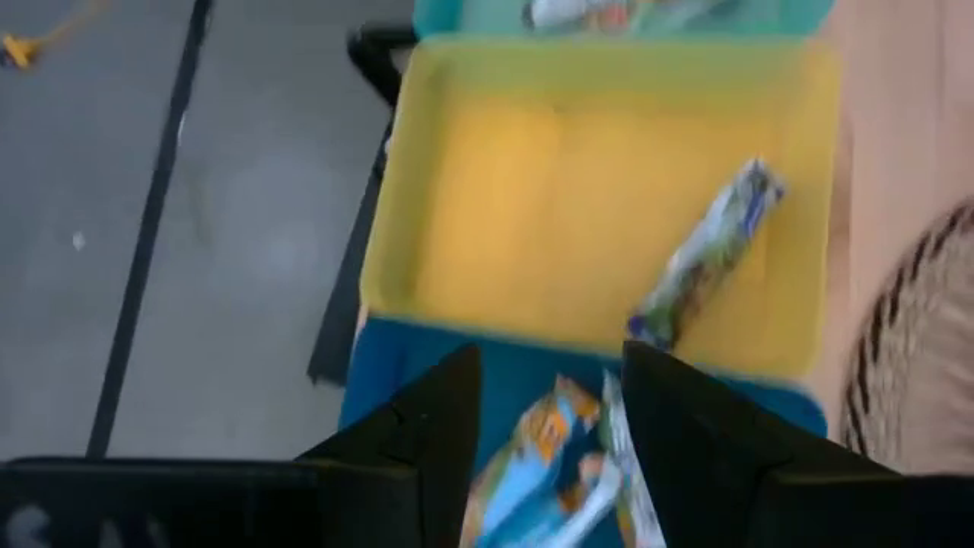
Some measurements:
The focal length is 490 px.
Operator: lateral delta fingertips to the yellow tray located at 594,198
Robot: Looks like 6.2 centimetres to the right.
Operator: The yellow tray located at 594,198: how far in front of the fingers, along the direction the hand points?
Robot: Looks like 25.3 centimetres.
